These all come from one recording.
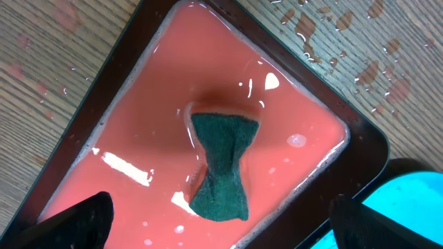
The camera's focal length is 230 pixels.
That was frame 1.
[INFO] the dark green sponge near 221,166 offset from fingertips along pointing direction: 66 millimeters
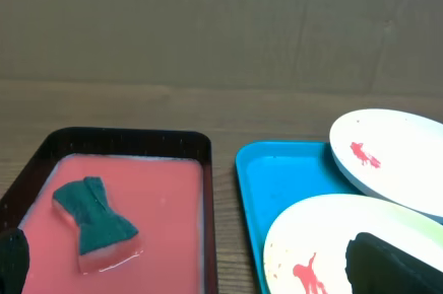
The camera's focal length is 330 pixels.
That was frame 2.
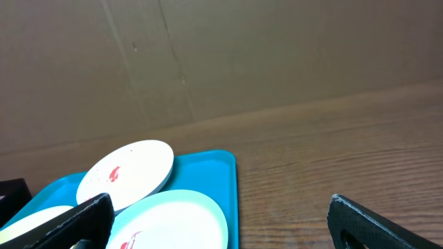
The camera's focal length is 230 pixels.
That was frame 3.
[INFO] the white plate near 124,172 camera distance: 457 millimeters
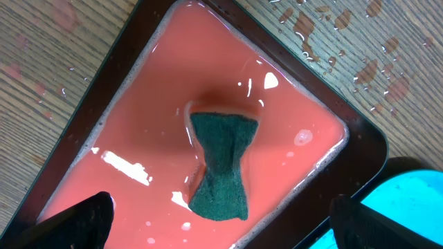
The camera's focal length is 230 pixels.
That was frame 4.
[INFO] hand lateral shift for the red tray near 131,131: left: 73 millimeters
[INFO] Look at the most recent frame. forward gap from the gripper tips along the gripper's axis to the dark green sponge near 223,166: 64 millimeters
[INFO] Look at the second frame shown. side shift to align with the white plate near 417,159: right: 278 millimeters
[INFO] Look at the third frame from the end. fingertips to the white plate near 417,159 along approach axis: 273 millimeters
